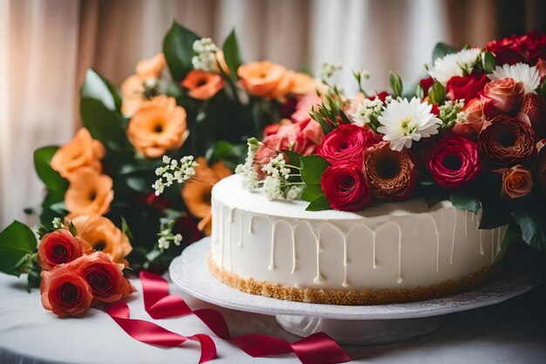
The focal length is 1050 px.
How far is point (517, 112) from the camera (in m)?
0.897
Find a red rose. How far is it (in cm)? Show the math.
Position in the image: (103, 277)
Edges: (78, 257), (127, 296)
Size in the image = sqrt((127 - 78)^2 + (296 - 257)^2) = 63 px
Physical size: about 5.7 cm
Distance from the camera = focal length * physical size / size in the image = 1050 * 5.7 / 63 = 95.0 cm
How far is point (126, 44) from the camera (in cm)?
125.4
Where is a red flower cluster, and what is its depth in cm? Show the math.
Position in the image: (78, 275)
Edges: (38, 252), (124, 298)
Size in the image = sqrt((124 - 38)^2 + (298 - 252)^2) = 98 px
Physical size: about 8.8 cm
Distance from the camera = focal length * physical size / size in the image = 1050 * 8.8 / 98 = 94.3 cm
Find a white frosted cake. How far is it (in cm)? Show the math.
Position in the image: (344, 249)
Edges: (214, 241), (494, 257)
Size in the image = sqrt((494 - 214)^2 + (257 - 241)^2) = 280 px
Physical size: about 23.5 cm
Distance from the camera = focal length * physical size / size in the image = 1050 * 23.5 / 280 = 88.1 cm
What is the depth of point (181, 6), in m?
1.245
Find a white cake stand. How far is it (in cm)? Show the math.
Position in the image: (344, 316)
Edges: (174, 282), (533, 287)
Size in the image = sqrt((533 - 174)^2 + (287 - 282)^2) = 359 px
Physical size: about 30.7 cm
Distance from the camera = focal length * physical size / size in the image = 1050 * 30.7 / 359 = 89.8 cm
